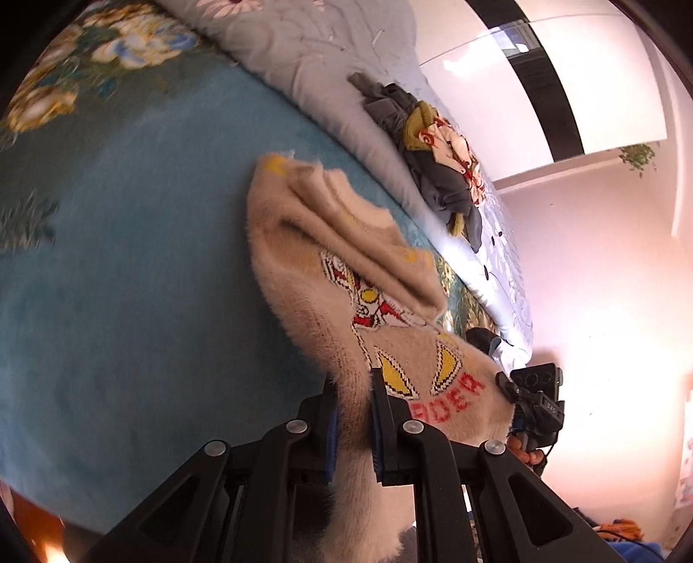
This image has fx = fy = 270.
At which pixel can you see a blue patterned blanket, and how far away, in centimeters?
(x=130, y=269), 17.4 cm

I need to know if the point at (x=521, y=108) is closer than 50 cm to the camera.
nope

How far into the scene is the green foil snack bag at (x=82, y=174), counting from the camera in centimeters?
green foil snack bag not found

